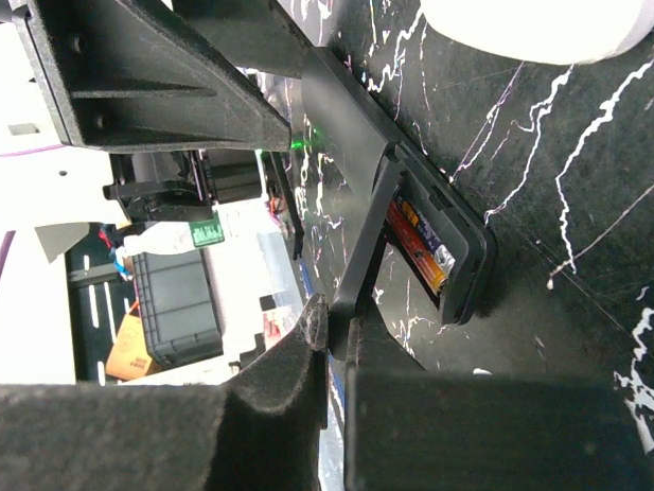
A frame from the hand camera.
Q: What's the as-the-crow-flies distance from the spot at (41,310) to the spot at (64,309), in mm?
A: 102 millimetres
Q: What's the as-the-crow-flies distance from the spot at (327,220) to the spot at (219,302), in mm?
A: 2143 millimetres
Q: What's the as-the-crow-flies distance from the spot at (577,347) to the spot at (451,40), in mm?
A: 86 millimetres
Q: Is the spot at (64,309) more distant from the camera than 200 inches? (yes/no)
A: no
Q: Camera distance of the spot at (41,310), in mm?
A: 2508 millimetres
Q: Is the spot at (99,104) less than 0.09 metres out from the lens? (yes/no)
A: no
